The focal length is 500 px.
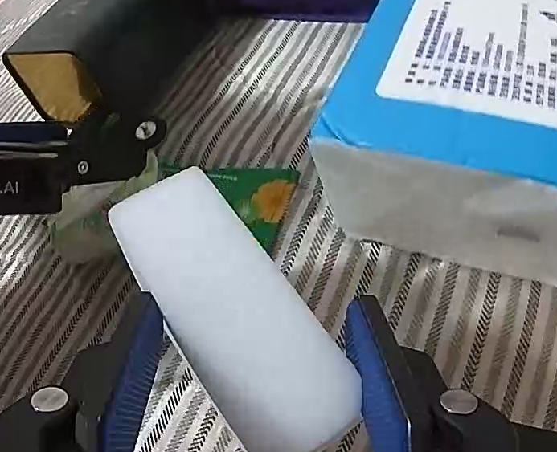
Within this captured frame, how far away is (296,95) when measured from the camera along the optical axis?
0.825 feet

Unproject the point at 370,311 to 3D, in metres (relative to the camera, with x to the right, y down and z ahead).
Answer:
(0.021, 0.020, 0.113)

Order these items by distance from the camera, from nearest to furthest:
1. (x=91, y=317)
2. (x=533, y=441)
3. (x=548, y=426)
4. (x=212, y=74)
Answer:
(x=533, y=441)
(x=548, y=426)
(x=91, y=317)
(x=212, y=74)

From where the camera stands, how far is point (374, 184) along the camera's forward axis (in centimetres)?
15.5

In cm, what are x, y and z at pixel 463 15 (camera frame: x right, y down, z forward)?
(7.0, -7.7, 16.3)

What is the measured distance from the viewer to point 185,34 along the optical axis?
11.17 inches

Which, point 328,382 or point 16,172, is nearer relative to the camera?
point 328,382

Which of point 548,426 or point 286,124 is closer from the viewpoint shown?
point 548,426

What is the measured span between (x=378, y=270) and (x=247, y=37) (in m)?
0.185

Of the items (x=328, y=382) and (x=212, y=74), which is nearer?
(x=328, y=382)

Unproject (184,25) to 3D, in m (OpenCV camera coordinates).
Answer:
(-0.057, -0.122, 0.281)

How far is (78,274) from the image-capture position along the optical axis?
8.72 inches

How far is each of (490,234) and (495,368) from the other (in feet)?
0.152

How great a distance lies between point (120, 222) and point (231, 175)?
0.318ft

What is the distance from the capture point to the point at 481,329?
0.527 ft

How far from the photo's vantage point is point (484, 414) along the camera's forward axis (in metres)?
0.076

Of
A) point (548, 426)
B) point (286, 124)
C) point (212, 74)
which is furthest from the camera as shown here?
point (212, 74)

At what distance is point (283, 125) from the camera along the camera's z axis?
24.1 cm

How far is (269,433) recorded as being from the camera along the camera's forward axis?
3.78 inches

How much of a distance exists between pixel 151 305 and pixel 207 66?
0.211 metres

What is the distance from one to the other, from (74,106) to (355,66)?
176 millimetres

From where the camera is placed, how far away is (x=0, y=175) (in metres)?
0.143
